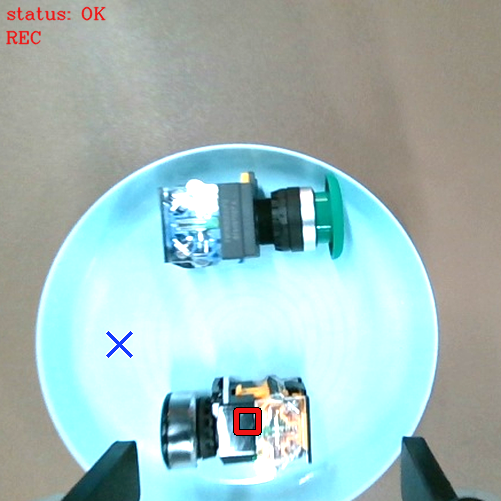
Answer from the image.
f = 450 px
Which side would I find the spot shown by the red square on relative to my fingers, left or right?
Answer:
left
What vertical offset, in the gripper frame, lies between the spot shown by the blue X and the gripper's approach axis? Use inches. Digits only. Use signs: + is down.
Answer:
-1.0
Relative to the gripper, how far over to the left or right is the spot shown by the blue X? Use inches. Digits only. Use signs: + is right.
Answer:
-3.1
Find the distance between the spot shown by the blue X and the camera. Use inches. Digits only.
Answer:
8.5
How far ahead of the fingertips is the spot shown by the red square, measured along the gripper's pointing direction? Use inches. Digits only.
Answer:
1.3
